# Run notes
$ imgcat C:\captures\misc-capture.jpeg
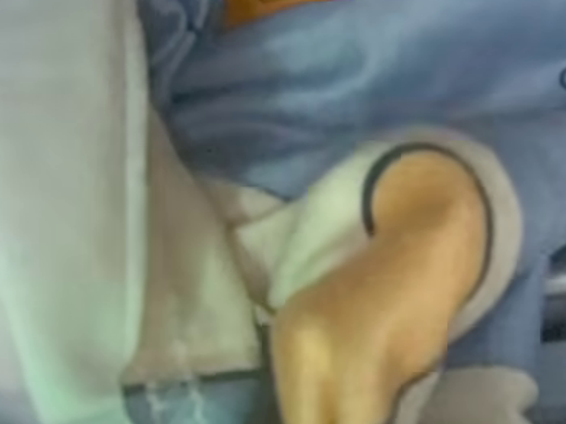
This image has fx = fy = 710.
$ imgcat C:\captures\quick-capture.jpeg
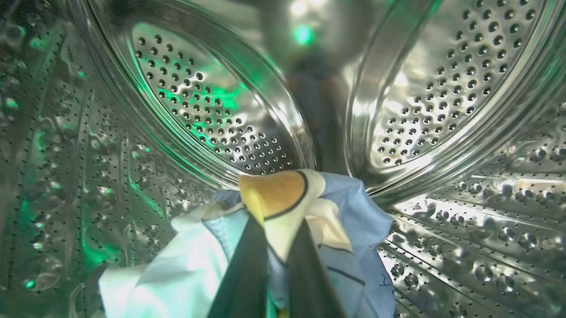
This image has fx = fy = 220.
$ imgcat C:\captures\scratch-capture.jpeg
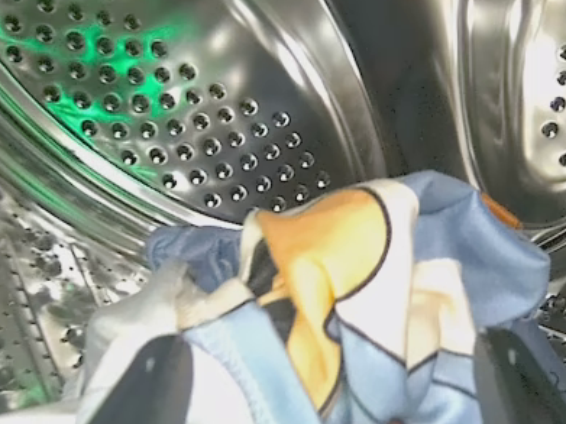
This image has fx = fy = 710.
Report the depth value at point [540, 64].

The camera is 38.2 centimetres from point [540, 64].

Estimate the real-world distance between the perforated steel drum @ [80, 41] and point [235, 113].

That's roughly 9.3 centimetres.

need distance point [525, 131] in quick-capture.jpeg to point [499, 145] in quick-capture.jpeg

2.7 centimetres

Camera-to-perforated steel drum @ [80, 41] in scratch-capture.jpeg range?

Somewhere near 40.9 centimetres.

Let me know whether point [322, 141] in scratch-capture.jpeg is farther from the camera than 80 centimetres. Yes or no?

No.

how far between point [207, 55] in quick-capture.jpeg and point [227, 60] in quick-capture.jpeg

Roughly 2.7 centimetres in a straight line.

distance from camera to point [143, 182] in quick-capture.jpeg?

Somewhere near 27.9 centimetres.

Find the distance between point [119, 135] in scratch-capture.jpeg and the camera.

43.1 centimetres.

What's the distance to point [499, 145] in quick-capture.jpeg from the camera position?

24.3 centimetres.

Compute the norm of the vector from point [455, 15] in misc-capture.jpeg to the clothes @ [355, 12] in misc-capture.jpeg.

~2.5 centimetres

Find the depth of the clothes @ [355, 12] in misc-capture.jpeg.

I'd estimate 14.7 centimetres.

